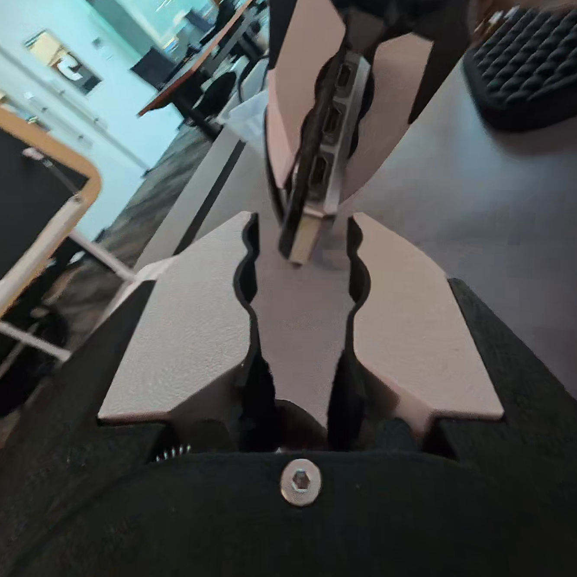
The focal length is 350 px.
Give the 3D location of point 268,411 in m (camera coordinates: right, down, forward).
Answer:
(-0.013, 0.087, 0.271)

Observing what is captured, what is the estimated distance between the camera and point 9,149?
0.451 meters

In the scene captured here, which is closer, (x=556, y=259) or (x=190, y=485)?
(x=190, y=485)

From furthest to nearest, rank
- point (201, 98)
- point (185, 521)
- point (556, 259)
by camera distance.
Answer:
point (201, 98), point (556, 259), point (185, 521)

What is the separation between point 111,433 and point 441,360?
0.205ft

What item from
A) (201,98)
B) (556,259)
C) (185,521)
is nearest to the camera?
(185,521)

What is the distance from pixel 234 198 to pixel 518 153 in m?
0.412

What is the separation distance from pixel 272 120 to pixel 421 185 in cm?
18.5

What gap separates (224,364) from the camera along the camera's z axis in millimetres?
74

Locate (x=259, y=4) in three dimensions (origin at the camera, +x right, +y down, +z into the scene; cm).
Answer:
(-25.7, -249.8, 274.5)

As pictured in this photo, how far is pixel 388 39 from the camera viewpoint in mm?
162

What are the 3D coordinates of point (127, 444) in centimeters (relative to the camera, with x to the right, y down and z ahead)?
(-2.6, 2.5, 6.3)

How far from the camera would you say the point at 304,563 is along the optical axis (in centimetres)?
4.7

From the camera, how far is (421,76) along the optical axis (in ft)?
0.508

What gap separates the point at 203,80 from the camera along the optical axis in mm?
2306

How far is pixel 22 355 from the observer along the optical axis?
5.629 feet

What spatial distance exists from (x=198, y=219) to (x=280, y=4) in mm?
494

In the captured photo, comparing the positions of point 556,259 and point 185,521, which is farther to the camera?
point 556,259

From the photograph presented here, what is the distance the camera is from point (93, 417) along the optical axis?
0.067 m

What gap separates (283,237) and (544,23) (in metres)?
0.334

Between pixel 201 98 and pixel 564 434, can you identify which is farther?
pixel 201 98

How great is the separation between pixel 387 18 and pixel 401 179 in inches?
6.90

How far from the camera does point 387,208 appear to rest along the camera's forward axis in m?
0.308
